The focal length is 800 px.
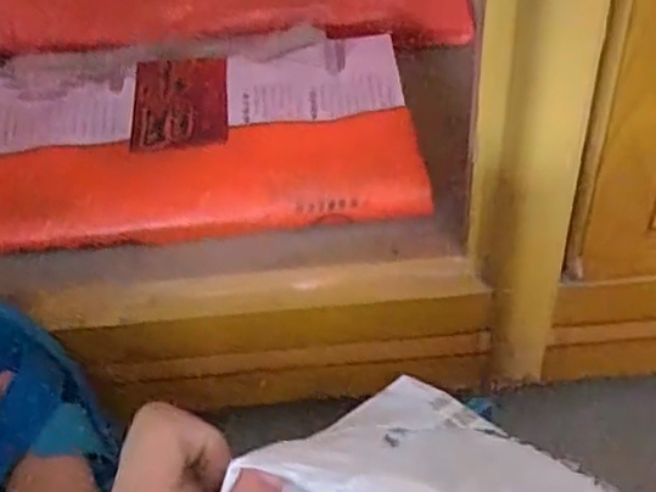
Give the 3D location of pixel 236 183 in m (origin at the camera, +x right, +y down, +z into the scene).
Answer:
(-0.058, -0.040, 0.508)

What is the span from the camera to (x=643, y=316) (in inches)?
20.75

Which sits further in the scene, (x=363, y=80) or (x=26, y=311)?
(x=363, y=80)

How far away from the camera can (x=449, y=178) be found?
495 millimetres

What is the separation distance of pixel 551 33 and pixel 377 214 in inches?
6.81

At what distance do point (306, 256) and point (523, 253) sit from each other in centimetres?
13.2

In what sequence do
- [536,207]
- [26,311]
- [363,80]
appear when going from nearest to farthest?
1. [536,207]
2. [26,311]
3. [363,80]

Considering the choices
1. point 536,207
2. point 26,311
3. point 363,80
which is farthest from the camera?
point 363,80

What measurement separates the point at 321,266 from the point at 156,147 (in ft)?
0.435

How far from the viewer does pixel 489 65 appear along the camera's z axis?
1.280 feet

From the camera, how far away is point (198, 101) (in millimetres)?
526

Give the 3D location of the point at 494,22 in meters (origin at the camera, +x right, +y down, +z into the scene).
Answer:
(0.077, -0.104, 0.375)

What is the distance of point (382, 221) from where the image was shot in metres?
0.498

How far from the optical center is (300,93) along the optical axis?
52.9 centimetres

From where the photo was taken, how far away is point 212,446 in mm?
236

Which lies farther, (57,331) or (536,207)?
(57,331)

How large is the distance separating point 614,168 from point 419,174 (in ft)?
0.396

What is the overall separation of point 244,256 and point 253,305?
31 millimetres

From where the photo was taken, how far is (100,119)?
522mm

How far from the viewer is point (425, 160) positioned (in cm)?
50.1

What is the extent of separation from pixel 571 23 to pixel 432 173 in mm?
159

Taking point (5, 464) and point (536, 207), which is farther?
point (5, 464)

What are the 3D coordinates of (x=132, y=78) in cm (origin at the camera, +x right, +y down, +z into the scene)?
(-13.5, -11.5, 54.5)
